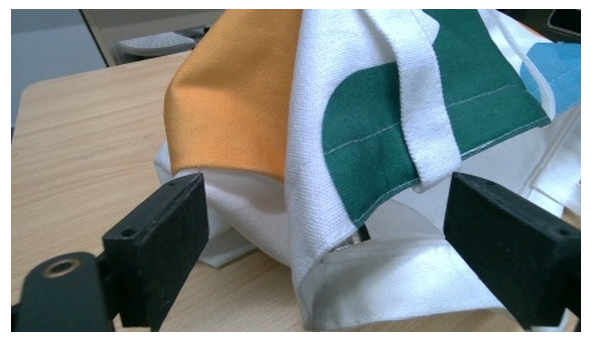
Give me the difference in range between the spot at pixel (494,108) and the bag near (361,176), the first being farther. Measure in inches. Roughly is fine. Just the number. 1
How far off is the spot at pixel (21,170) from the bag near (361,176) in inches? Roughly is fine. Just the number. 14
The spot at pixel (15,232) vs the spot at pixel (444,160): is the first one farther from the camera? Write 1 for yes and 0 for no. 1
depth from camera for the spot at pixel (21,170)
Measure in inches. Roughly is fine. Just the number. 11
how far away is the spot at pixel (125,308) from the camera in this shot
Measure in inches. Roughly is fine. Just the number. 3
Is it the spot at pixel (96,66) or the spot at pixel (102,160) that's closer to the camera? spot at pixel (102,160)
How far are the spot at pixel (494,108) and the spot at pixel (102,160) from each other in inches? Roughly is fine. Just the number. 13
